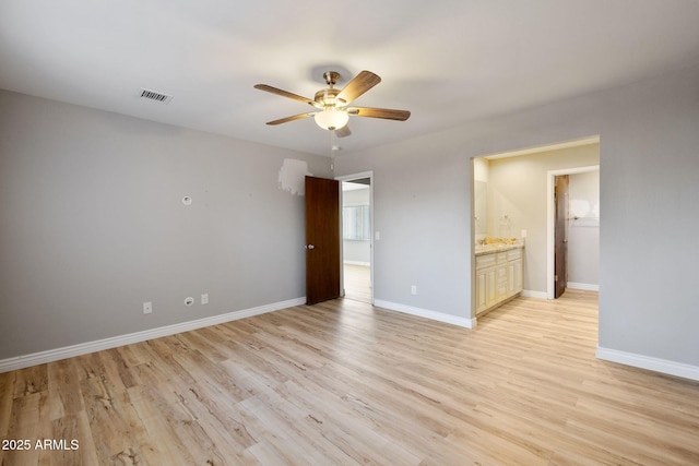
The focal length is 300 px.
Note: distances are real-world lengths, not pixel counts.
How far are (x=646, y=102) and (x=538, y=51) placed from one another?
50.3 inches

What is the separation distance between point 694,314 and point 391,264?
298 cm

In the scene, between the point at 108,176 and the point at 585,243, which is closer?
the point at 108,176

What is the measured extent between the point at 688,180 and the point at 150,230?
16.7 ft

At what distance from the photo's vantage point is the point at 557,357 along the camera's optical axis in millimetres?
2793

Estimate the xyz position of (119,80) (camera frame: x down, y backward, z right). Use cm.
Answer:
(-126, -244, -189)

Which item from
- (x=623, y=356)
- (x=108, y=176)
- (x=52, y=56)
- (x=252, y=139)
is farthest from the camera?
(x=252, y=139)

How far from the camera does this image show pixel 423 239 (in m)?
4.06

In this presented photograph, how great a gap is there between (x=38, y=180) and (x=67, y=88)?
0.90 m

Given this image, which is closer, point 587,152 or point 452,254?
point 452,254

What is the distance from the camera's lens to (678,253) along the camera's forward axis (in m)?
2.41

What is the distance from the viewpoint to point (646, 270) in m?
2.54

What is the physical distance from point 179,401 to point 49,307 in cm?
180

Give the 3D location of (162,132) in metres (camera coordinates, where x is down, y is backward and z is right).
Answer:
(-1.17, -3.46, -2.18)

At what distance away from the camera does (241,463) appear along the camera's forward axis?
1.59 metres

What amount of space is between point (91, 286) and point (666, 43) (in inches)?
204

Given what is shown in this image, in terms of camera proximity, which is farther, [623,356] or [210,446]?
[623,356]

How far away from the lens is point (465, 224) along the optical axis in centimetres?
362

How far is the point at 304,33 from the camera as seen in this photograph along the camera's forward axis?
1.85 metres

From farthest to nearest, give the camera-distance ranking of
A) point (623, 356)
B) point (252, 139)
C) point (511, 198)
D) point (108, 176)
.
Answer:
1. point (511, 198)
2. point (252, 139)
3. point (108, 176)
4. point (623, 356)

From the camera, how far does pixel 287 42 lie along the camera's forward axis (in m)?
1.94

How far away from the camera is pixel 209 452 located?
1.67m

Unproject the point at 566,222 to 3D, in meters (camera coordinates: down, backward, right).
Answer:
(-0.20, -5.55, 4.05)
